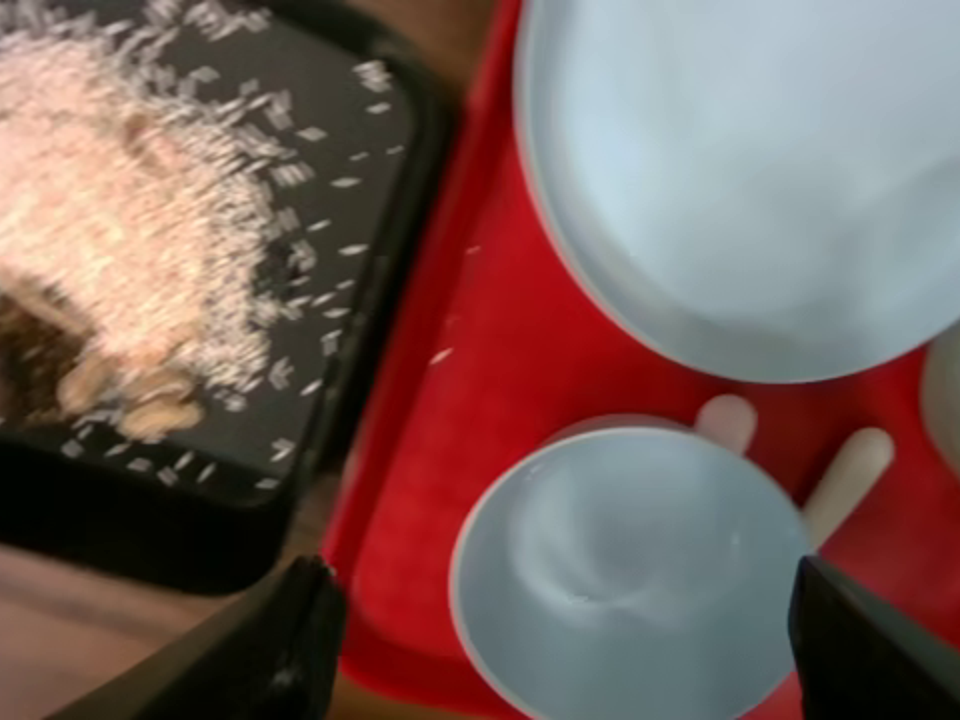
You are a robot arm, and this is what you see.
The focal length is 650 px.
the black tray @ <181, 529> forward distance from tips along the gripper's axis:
11.0cm
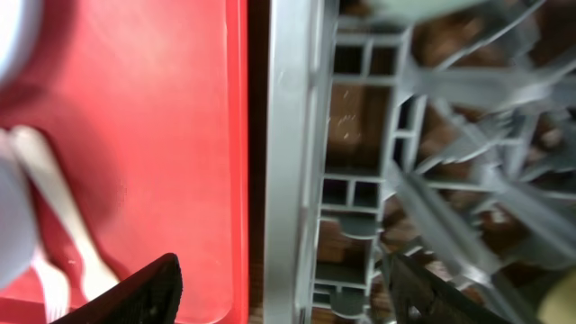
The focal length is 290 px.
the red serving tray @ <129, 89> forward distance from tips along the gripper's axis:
10.9cm
